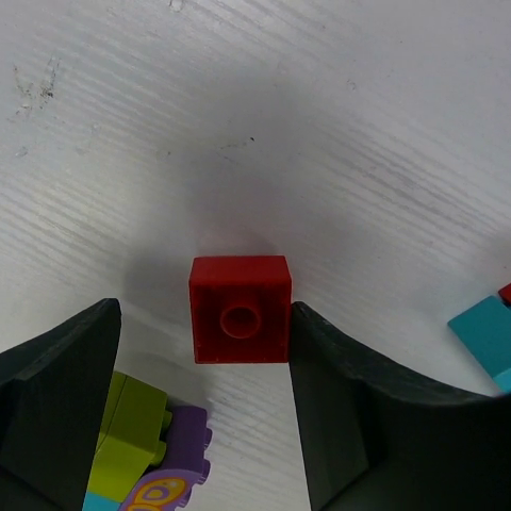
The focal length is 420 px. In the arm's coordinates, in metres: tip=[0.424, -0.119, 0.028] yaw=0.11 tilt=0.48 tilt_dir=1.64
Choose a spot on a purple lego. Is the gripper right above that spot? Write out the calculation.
Purple lego: pixel (163, 490)
Spot straight below the gripper: (199, 309)
Error right in the picture ≈ -0.014 m
Error up in the picture ≈ -0.065 m
Picture right, in the arm's axes = (cos(yaw), sin(yaw)) = (cos(0.11), sin(0.11)) = (0.994, 0.110)
Picture up, in the arm's axes = (-sin(yaw), cos(yaw)) = (-0.110, 0.994)
Move = error right * picture right + error up * picture up = -0.014 * (0.994, 0.110) + (-0.065) * (-0.110, 0.994) = (-0.007, -0.066) m
Goal = tip + move = (0.424, -0.119) + (-0.007, -0.066) = (0.417, -0.185) m
Distance to move = sqrt((-0.007)^2 + (-0.066)^2) = 0.066 m
Lined up (within 0.02 m)? 0.066 >= 0.02, so no
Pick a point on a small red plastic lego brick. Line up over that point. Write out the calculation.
Small red plastic lego brick: pixel (242, 293)
Spot straight below the gripper: (199, 309)
Error right in the picture ≈ 0.013 m
Error up in the picture ≈ 0.015 m
Picture right, in the arm's axes = (cos(yaw), sin(yaw)) = (cos(0.11), sin(0.11)) = (0.994, 0.110)
Picture up, in the arm's axes = (-sin(yaw), cos(yaw)) = (-0.110, 0.994)
Move = error right * picture right + error up * picture up = 0.013 * (0.994, 0.110) + 0.015 * (-0.110, 0.994) = (0.011, 0.016) m
Goal = tip + move = (0.424, -0.119) + (0.011, 0.016) = (0.435, -0.103) m
Distance to move = sqrt(0.011^2 + 0.016^2) = 0.019 m
Lined up to begin with (within 0.02 m)? 0.019 < 0.02, so yes
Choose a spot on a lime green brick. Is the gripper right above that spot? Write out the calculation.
Lime green brick: pixel (130, 446)
Spot straight below the gripper: (199, 309)
Error right in the picture ≈ -0.025 m
Error up in the picture ≈ -0.043 m
Picture right, in the arm's axes = (cos(yaw), sin(yaw)) = (cos(0.11), sin(0.11)) = (0.994, 0.110)
Picture up, in the arm's axes = (-sin(yaw), cos(yaw)) = (-0.110, 0.994)
Move = error right * picture right + error up * picture up = -0.025 * (0.994, 0.110) + (-0.043) * (-0.110, 0.994) = (-0.020, -0.045) m
Goal = tip + move = (0.424, -0.119) + (-0.020, -0.045) = (0.404, -0.164) m
Distance to move = sqrt((-0.020)^2 + (-0.045)^2) = 0.049 m
Lined up (within 0.02 m)? 0.049 >= 0.02, so no
